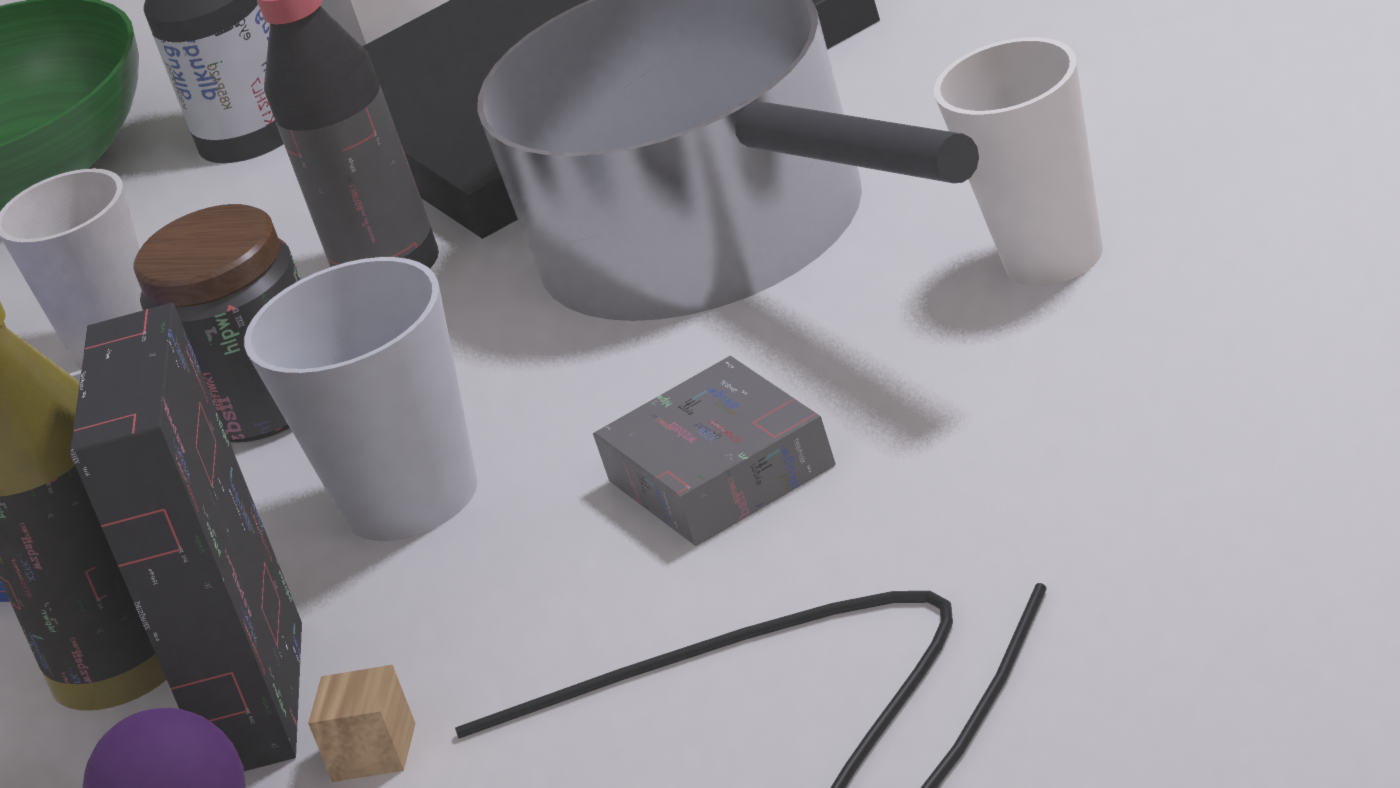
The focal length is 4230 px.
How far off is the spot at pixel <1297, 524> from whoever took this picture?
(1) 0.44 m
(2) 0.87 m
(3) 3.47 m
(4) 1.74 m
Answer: 4
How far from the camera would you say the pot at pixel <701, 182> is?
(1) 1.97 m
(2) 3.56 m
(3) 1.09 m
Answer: 1
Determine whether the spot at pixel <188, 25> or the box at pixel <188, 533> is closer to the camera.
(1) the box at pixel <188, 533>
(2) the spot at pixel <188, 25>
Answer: 1
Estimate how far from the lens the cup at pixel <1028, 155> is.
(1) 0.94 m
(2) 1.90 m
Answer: 2
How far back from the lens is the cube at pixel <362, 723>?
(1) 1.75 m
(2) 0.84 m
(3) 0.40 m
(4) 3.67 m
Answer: 1
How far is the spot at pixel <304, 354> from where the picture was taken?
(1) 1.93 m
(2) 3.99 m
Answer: 1
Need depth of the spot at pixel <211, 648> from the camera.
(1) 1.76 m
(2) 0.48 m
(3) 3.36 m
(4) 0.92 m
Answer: 1
